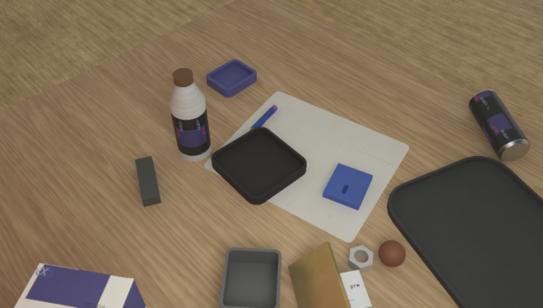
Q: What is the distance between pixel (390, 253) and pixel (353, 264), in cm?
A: around 5 centimeters
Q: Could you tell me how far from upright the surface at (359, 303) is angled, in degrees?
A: around 90°
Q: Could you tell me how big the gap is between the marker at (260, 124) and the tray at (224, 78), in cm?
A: around 8 centimeters
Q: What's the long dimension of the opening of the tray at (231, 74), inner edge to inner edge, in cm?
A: around 7 centimeters
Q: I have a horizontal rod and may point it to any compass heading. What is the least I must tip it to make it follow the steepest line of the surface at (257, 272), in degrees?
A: around 0°
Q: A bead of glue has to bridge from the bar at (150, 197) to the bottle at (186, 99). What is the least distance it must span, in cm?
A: around 5 centimeters
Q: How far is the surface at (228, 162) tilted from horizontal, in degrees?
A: around 0°
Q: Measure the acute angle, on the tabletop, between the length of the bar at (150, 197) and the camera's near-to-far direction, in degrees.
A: around 18°
